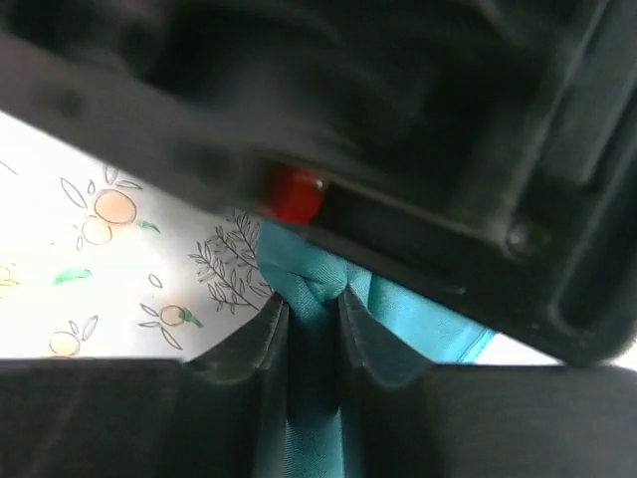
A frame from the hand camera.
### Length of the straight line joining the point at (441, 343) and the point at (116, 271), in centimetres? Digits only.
14

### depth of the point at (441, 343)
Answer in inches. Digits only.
7

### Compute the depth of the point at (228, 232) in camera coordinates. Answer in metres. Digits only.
0.14

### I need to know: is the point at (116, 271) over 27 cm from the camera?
no

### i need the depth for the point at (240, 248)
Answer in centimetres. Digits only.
14

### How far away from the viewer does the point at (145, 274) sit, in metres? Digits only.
0.14

